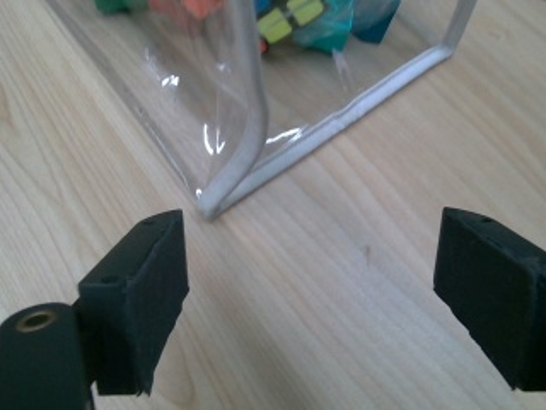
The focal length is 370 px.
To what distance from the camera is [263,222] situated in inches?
7.09

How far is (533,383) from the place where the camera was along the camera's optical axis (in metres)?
0.067

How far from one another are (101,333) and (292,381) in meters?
0.110

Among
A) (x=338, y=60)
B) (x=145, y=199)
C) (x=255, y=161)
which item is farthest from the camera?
(x=338, y=60)

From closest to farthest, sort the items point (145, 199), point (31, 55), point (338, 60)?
point (145, 199), point (31, 55), point (338, 60)

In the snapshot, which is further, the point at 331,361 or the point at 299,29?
the point at 299,29

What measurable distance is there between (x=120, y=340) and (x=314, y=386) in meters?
0.113

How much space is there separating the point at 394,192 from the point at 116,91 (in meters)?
0.157

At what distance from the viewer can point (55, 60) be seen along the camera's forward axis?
0.198 meters

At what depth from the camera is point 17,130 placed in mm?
179

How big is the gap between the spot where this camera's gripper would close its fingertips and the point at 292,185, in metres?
0.080

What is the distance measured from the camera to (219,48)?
0.718ft

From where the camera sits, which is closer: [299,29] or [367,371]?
[367,371]

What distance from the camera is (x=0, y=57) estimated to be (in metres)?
0.194

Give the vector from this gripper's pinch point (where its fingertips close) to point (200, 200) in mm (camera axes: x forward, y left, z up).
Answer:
(58, 44, 9)

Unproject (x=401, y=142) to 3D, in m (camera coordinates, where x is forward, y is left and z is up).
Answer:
(0.212, -0.074, 0.036)

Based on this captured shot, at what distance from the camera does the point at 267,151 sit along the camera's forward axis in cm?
19.6

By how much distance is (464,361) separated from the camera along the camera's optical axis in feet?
0.553

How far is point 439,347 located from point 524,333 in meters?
0.115

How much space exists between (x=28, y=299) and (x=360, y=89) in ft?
0.655

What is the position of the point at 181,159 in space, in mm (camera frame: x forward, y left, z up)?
(186, 46, 23)

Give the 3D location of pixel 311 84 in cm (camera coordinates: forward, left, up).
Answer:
(21.8, -2.3, 7.1)

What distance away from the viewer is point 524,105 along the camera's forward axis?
0.241 metres

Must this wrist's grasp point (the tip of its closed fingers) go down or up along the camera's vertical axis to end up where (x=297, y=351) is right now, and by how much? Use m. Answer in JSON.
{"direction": "down", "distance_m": 0.056}

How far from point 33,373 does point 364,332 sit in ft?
0.465

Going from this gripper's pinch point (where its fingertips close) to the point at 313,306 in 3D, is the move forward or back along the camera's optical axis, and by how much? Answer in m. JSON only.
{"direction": "forward", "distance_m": 0.055}
